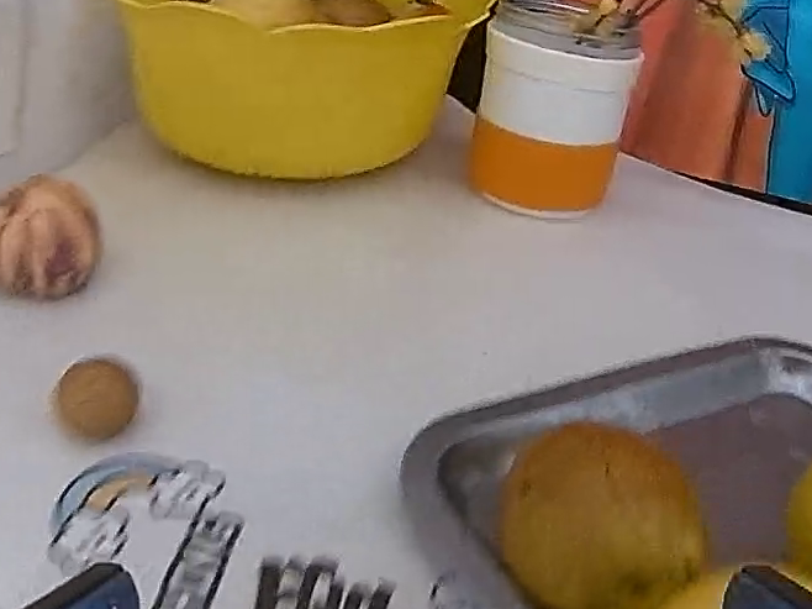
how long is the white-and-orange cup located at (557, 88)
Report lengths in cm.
11.0cm
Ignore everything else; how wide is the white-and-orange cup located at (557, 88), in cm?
7.3cm
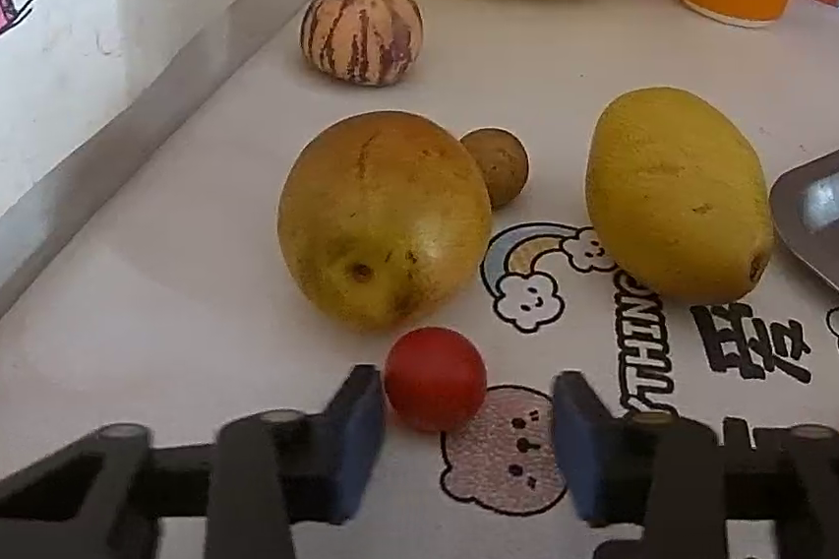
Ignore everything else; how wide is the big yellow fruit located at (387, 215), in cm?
5.3cm
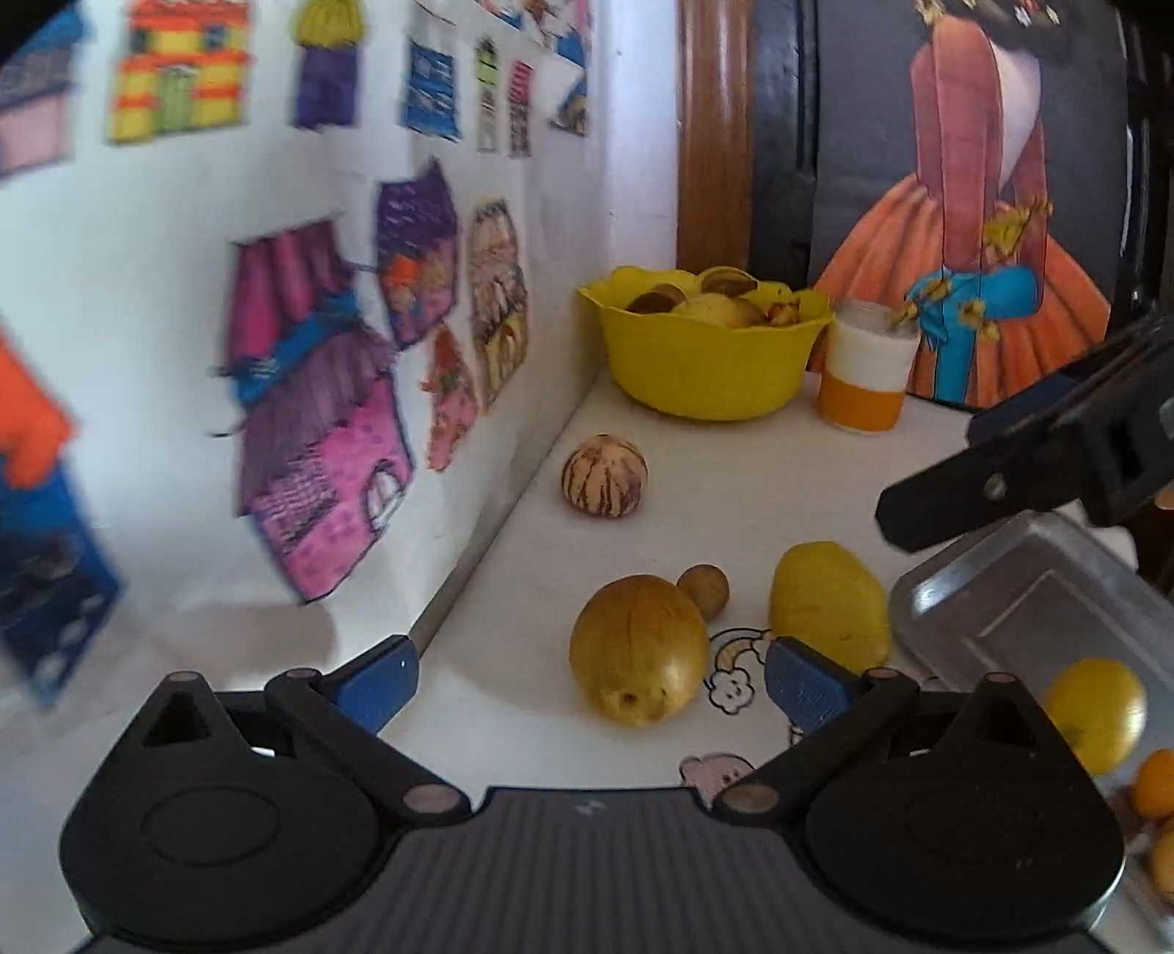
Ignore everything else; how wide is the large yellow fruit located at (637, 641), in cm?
5.3cm
